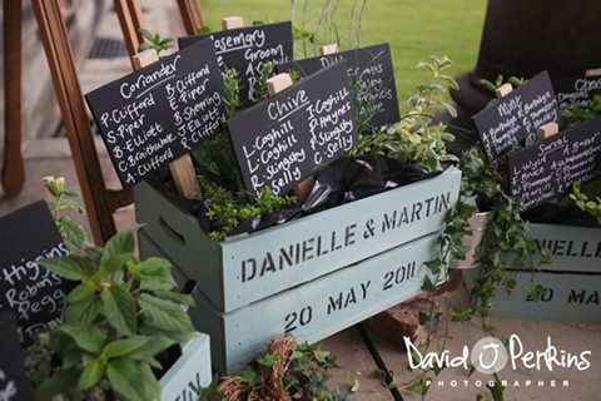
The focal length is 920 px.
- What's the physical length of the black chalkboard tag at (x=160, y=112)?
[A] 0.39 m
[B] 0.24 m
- B
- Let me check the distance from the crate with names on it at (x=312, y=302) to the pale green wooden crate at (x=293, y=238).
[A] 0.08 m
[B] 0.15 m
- B
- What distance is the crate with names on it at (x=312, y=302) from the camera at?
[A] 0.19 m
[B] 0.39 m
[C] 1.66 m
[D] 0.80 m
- C
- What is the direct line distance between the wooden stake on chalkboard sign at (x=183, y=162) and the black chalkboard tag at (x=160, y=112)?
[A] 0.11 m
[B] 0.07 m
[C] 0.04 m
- A
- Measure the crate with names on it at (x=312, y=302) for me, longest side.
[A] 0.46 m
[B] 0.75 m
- A
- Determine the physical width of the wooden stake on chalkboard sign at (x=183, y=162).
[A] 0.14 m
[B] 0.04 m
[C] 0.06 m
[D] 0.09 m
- B
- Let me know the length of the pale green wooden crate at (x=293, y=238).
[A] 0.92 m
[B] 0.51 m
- B
